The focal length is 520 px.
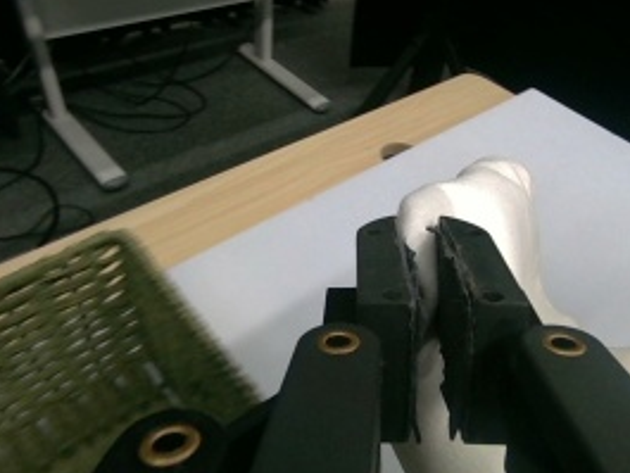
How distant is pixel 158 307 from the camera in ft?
0.91

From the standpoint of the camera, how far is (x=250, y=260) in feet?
1.42

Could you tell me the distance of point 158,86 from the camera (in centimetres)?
182.3

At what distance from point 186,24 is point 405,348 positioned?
2.31m

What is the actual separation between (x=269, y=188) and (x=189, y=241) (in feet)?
0.33

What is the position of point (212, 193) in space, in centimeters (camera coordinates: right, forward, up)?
(-9.8, 51.7, 4.2)

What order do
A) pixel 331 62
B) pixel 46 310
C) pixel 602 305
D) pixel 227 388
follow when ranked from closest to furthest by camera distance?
pixel 227 388, pixel 46 310, pixel 602 305, pixel 331 62

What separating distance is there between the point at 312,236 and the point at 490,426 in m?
0.38

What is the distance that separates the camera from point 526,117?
2.059 feet

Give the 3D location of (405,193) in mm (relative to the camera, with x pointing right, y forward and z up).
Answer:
(91, 506, 43)

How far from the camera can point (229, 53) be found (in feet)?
6.63

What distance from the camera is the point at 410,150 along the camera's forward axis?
0.56 metres

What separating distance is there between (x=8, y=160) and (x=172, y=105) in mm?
500

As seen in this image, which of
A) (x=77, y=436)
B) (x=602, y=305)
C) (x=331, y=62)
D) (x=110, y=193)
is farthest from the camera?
(x=331, y=62)

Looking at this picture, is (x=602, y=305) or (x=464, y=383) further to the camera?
(x=602, y=305)

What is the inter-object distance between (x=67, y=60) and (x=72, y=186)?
68.3 cm

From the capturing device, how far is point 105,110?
1.70 m

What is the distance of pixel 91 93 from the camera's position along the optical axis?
175.9cm

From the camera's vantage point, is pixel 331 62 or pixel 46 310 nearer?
pixel 46 310

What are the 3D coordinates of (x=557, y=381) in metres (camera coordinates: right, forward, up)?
(0.029, 0.059, -0.017)

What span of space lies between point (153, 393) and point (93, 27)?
1.52 metres

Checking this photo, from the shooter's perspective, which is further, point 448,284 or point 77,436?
point 77,436

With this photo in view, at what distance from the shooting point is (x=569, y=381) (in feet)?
0.19
